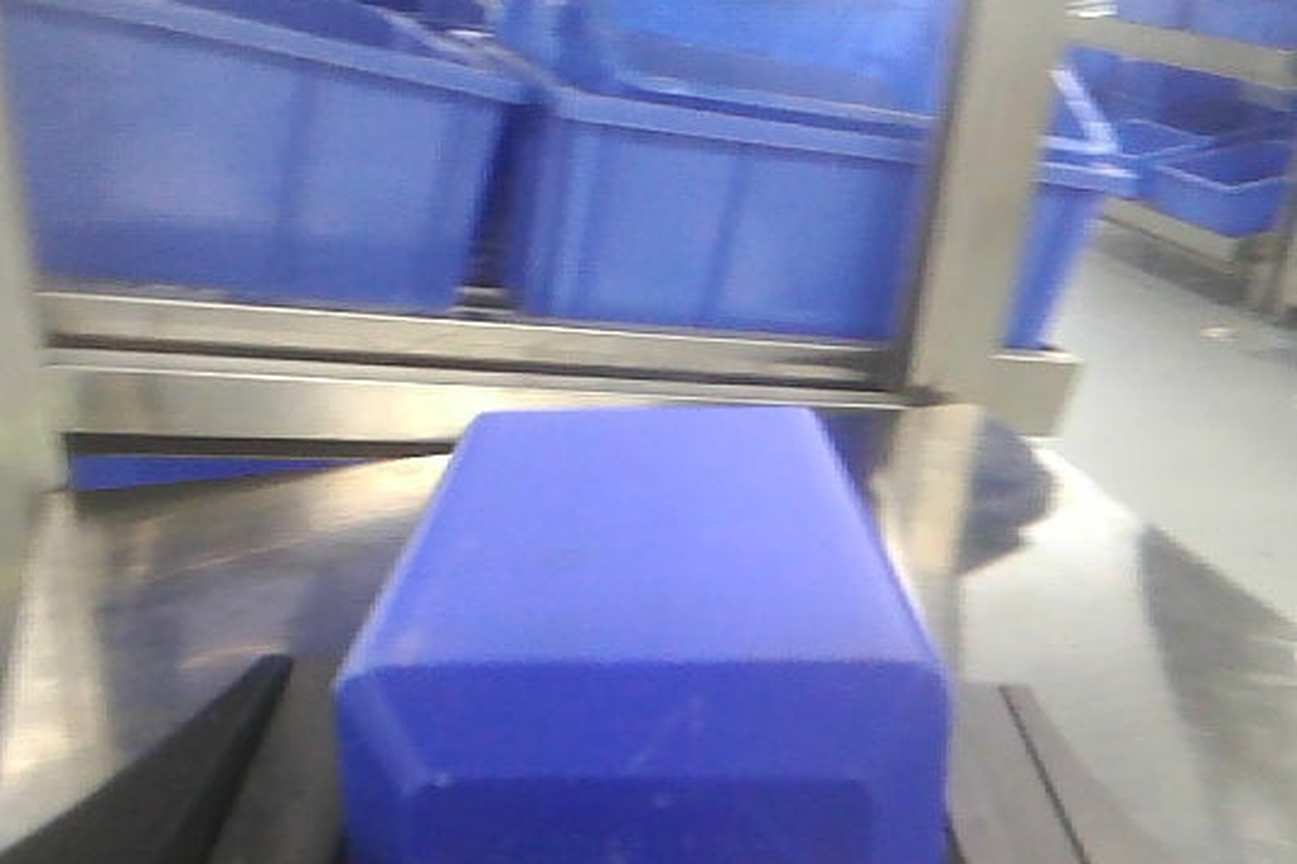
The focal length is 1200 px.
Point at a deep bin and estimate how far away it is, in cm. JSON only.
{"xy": [647, 717], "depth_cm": 8.1}
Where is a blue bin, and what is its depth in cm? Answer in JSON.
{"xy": [243, 136], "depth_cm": 72.7}
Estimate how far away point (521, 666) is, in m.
0.08
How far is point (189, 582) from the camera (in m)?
0.59
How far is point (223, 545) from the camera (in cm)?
62.3
